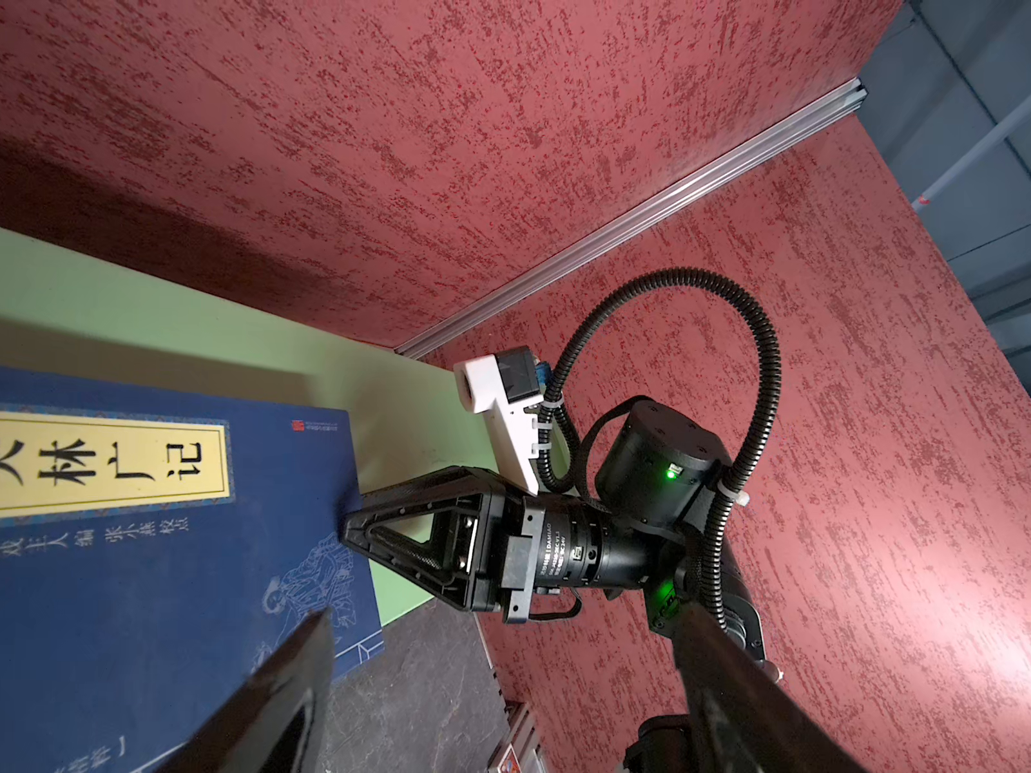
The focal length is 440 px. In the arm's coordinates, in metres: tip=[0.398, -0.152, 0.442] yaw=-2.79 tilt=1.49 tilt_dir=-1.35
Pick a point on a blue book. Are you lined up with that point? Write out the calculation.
Blue book: at (117, 549)
Spot straight below the gripper: (140, 753)
Offset right in the image ≈ -0.042 m
Offset up in the image ≈ 0.043 m
Image right, in the arm's axes = (cos(yaw), sin(yaw)) = (cos(-2.79), sin(-2.79)) = (-0.939, -0.344)
Image up, in the arm's axes = (-sin(yaw), cos(yaw)) = (0.344, -0.939)
Move = offset right × image right + offset up × image up = -0.042 × (-0.939, -0.344) + 0.043 × (0.344, -0.939) = (0.054, -0.026) m
Target = tip + move = (0.398, -0.152) + (0.054, -0.026) = (0.452, -0.178) m
Distance to move = √(0.054² + (-0.026)²) = 0.060 m
Lined up (within 0.02 m)? 0.060 ≥ 0.02, so no
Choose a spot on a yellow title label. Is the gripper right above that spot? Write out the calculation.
Yellow title label: at (14, 465)
Spot straight below the gripper: (140, 753)
Offset right in the image ≈ -0.080 m
Offset up in the image ≈ 0.047 m
Image right, in the arm's axes = (cos(yaw), sin(yaw)) = (cos(-2.79), sin(-2.79)) = (-0.939, -0.344)
Image up, in the arm's axes = (-sin(yaw), cos(yaw)) = (0.344, -0.939)
Move = offset right × image right + offset up × image up = -0.080 × (-0.939, -0.344) + 0.047 × (0.344, -0.939) = (0.091, -0.017) m
Target = tip + move = (0.398, -0.152) + (0.091, -0.017) = (0.489, -0.169) m
Distance to move = √(0.091² + (-0.017)²) = 0.093 m
Lined up (within 0.02 m)? 0.093 ≥ 0.02, so no
